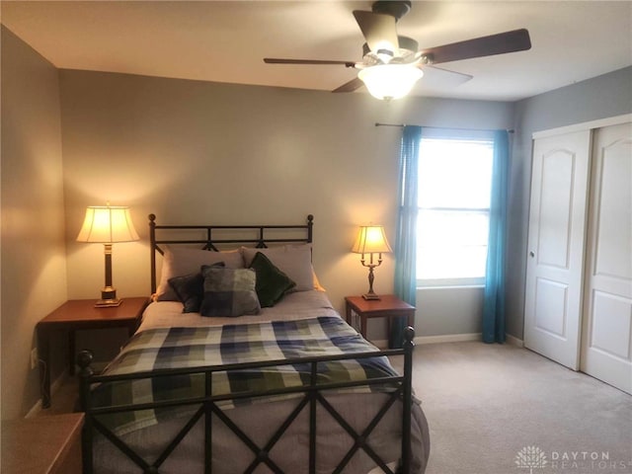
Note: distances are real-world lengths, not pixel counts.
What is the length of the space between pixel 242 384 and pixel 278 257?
1738mm

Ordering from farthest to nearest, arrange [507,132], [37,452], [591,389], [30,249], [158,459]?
[507,132], [591,389], [30,249], [158,459], [37,452]

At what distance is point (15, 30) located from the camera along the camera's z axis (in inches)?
97.4

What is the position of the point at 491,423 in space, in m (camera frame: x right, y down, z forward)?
(1.17, 1.24, 2.70)

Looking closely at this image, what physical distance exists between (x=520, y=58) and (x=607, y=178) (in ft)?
4.10

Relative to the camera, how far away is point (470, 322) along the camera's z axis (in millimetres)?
4289

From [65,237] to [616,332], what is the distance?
14.8 feet

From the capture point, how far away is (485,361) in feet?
12.3

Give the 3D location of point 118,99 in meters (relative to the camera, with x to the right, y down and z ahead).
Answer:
(-1.65, -1.15, 3.36)

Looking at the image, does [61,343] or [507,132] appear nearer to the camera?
[61,343]

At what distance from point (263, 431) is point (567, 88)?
3746 mm

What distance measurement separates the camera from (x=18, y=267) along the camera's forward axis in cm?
256

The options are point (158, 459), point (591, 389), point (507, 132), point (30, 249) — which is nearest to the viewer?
point (158, 459)

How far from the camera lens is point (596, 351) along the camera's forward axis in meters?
3.39

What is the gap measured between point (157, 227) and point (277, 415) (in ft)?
7.50

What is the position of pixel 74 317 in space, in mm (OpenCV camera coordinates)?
(-1731, 577, 2900)

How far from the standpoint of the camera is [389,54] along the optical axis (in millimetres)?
1995

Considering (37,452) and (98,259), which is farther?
(98,259)

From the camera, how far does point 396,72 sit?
1975 millimetres

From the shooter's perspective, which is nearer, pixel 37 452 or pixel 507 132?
pixel 37 452

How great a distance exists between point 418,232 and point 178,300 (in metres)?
2.39

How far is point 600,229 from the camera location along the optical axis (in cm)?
333

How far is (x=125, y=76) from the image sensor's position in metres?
3.36
